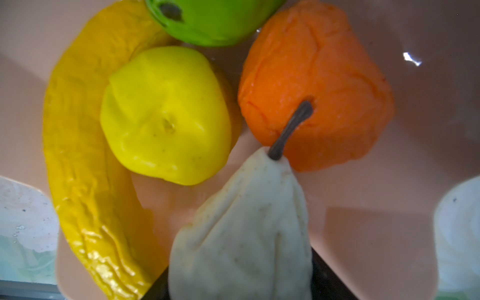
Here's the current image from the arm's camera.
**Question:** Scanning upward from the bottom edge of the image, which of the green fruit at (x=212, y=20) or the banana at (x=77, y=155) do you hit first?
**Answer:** The banana

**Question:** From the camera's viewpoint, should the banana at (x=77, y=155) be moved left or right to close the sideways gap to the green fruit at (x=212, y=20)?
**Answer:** Right

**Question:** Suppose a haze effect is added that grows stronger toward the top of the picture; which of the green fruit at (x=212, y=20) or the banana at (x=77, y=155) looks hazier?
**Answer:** The green fruit

